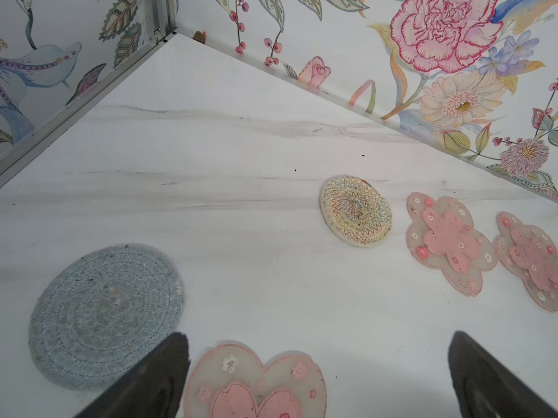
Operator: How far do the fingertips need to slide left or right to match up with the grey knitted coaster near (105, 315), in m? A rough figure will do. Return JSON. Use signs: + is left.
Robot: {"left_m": 0.18}
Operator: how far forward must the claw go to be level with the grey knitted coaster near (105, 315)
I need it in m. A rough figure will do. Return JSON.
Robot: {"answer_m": 0.10}
